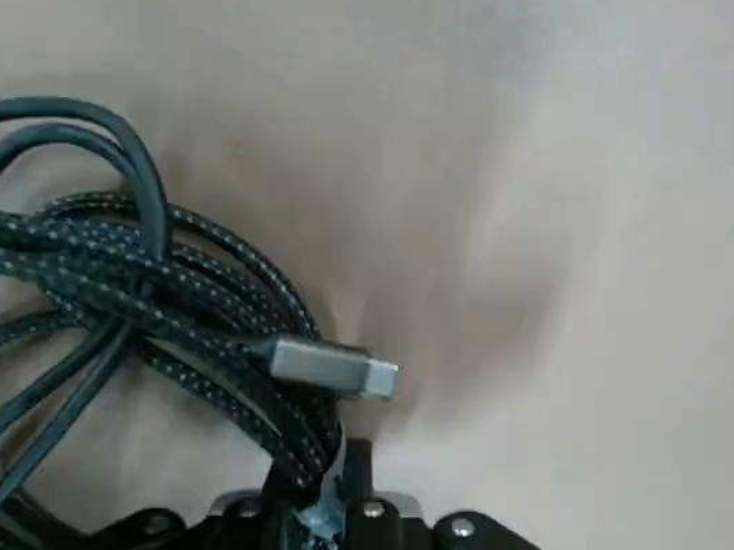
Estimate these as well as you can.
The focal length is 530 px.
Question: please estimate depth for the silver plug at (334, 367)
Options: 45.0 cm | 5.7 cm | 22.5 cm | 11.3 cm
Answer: 11.3 cm

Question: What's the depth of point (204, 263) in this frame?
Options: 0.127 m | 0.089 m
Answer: 0.127 m

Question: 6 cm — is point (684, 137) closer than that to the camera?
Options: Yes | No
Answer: No

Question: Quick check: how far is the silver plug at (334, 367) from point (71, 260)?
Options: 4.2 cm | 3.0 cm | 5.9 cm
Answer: 5.9 cm

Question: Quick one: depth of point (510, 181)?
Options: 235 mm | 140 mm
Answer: 140 mm

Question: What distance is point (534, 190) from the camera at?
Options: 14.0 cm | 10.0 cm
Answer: 14.0 cm

